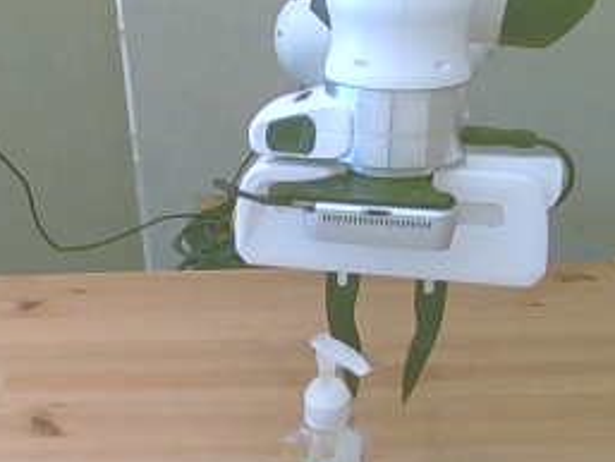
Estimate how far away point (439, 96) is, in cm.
53.0
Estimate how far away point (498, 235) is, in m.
0.573
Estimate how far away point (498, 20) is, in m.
0.587
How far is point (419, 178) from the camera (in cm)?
56.4
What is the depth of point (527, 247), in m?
0.571
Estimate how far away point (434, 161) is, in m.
0.548
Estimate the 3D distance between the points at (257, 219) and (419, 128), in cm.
12.5
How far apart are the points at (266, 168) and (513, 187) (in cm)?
14.9
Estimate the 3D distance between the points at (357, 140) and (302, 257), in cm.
9.6
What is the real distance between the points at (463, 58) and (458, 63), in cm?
0.6
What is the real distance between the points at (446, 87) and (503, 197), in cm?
7.6
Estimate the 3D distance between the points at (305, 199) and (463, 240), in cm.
10.2
